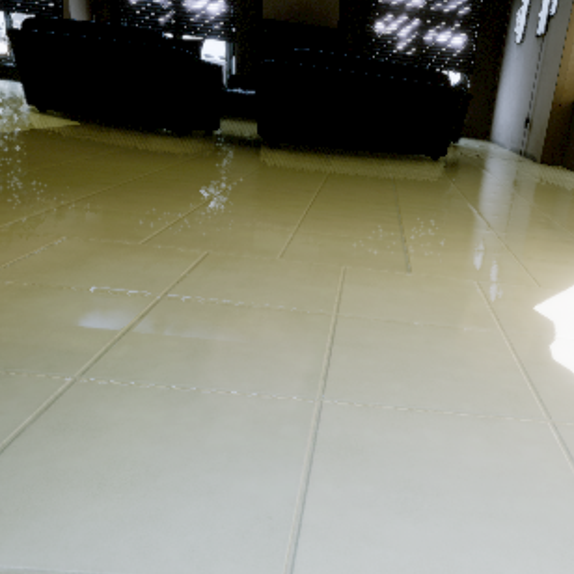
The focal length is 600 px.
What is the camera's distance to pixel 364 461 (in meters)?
1.04

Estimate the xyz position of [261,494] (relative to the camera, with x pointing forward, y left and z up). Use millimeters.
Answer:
(948, 35, -336)

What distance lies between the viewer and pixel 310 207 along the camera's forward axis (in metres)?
3.29

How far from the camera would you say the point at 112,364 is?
1.38 m

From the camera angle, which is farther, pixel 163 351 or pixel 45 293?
pixel 45 293

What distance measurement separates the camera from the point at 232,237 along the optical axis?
2534 mm

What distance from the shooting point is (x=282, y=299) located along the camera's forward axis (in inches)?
72.9

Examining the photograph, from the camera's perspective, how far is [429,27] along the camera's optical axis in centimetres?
1091

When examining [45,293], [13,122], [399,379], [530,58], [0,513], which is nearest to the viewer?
[0,513]

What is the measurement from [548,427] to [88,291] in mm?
1301

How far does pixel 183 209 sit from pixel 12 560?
89.2 inches

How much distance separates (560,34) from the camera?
24.2 ft

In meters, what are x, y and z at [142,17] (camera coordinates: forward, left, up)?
(11.69, 2.38, 4.65)

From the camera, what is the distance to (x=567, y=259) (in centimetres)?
261

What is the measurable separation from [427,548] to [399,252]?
1.79 m

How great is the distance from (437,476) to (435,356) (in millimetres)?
530

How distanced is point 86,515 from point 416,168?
5113mm

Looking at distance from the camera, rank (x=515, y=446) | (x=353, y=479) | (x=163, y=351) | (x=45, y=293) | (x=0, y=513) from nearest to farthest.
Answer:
(x=0, y=513)
(x=353, y=479)
(x=515, y=446)
(x=163, y=351)
(x=45, y=293)

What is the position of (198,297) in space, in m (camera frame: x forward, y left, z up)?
(1.83, 0.24, -0.04)

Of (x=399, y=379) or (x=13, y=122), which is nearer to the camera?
(x=399, y=379)

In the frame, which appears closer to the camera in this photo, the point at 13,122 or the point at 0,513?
the point at 0,513

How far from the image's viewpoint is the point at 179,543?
845 millimetres

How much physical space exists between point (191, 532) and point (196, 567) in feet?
0.24
